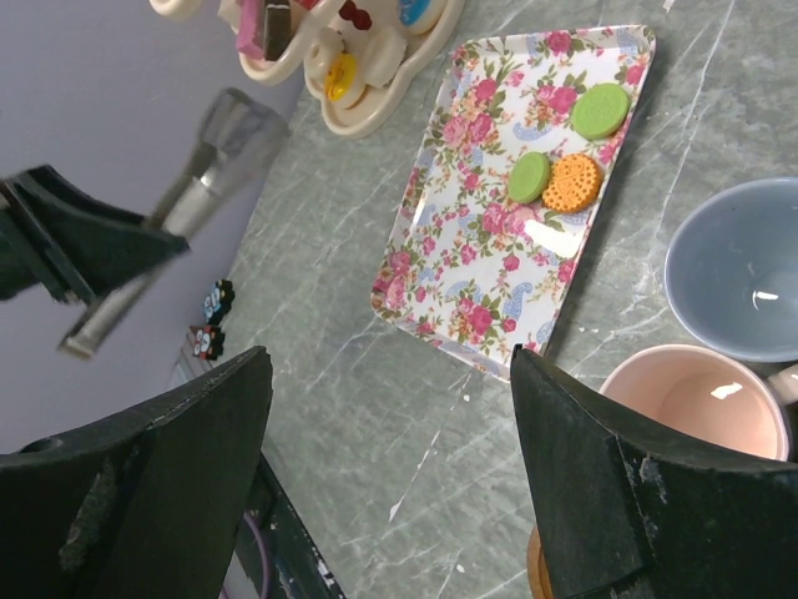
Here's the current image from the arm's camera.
How much length does the floral tray at pixel 475,275 have? I need it in cm. Round it. ~30 cm
Can you tell how far the floral tray at pixel 475,275 is from the camera? I need it in cm. Round it. ~45 cm
How far back from the lens is the green macaron at pixel 600,112? I need it in cm. Round it. ~39 cm
Can you measure the green macaron at pixel 600,112 to the floral tray at pixel 475,275? I need it in cm. Round it. ~17 cm
